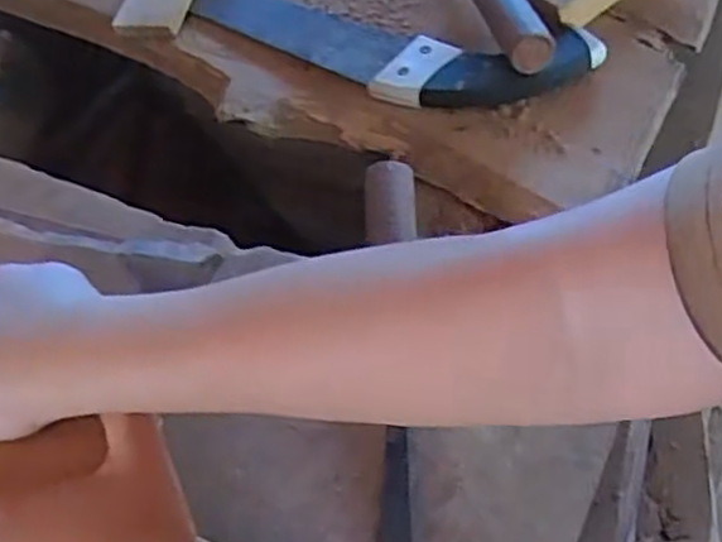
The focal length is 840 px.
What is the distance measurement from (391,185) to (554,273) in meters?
0.263

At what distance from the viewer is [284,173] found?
875 mm

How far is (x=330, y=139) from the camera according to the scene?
63.3 cm

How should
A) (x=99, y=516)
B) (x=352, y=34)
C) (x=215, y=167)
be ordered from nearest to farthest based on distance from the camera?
(x=99, y=516) → (x=352, y=34) → (x=215, y=167)

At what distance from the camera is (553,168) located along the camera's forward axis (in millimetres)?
555

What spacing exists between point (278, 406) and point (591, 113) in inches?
13.86

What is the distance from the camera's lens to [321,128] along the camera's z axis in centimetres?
63.2

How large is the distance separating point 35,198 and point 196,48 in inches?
6.82

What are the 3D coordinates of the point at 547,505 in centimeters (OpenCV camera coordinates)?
(10.1, 12.5, 44.7)

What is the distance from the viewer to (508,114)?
59.0 centimetres

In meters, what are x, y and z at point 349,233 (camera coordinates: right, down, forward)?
(-0.009, -0.044, 0.949)

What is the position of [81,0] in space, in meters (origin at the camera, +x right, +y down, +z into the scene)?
(-0.236, -0.235, 0.755)

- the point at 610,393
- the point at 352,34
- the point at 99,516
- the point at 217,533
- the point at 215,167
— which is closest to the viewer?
the point at 610,393

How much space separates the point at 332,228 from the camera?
94.4 cm

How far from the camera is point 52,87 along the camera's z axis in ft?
3.058

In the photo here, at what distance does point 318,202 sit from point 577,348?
2.149 ft

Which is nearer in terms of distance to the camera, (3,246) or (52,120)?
(3,246)

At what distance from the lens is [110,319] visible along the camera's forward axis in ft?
1.174

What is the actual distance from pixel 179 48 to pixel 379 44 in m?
0.167

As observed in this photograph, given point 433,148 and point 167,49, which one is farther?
point 167,49

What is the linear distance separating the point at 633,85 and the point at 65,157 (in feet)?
1.773

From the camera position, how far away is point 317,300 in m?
0.303
